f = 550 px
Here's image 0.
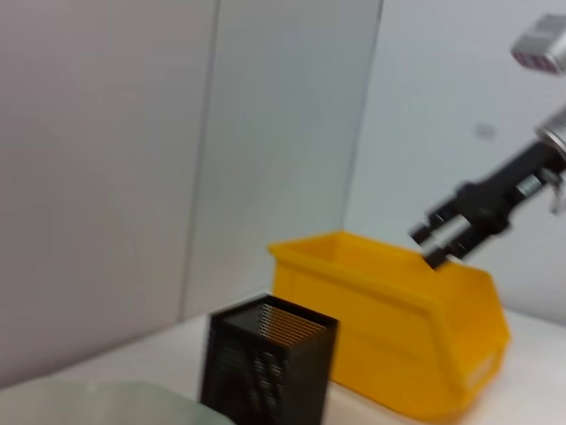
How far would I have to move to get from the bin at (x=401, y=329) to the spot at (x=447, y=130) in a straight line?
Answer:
~48.2 centimetres
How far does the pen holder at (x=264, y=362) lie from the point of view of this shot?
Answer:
About 37.3 centimetres from the camera.
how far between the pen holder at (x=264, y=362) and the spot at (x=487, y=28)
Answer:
Estimated: 67.8 centimetres.
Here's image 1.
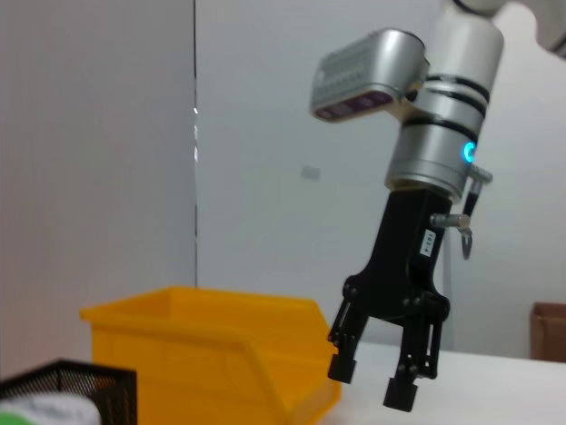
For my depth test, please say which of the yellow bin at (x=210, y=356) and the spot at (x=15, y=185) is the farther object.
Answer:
It's the spot at (x=15, y=185).
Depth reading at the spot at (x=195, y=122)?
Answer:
About 93.5 centimetres from the camera.
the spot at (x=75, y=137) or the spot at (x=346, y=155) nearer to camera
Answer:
That's the spot at (x=75, y=137).
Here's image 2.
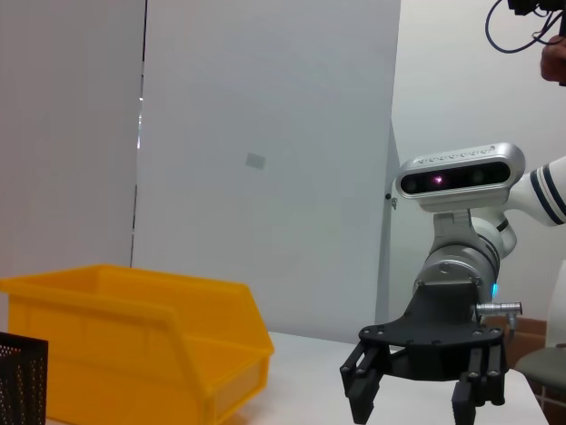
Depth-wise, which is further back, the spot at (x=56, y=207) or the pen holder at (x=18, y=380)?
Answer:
That would be the spot at (x=56, y=207).
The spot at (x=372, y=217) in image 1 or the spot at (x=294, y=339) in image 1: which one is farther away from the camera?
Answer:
That would be the spot at (x=372, y=217) in image 1.
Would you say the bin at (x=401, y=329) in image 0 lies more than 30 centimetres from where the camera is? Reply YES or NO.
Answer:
YES
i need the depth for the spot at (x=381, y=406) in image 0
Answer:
51.8 centimetres.
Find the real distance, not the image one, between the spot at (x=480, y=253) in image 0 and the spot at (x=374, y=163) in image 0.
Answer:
Best guess: 22.3 centimetres.
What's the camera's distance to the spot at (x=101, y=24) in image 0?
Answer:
The depth is 47.1 centimetres.
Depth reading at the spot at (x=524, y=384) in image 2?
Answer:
Depth: 69.4 centimetres.
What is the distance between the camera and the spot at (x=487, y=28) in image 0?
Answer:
Looks like 83.9 centimetres.
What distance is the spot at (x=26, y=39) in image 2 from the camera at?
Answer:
65.5 centimetres, roughly.
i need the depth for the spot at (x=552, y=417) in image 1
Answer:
Approximately 57.9 centimetres.
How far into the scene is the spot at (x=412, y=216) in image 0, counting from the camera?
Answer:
Somewhere near 92.0 centimetres.
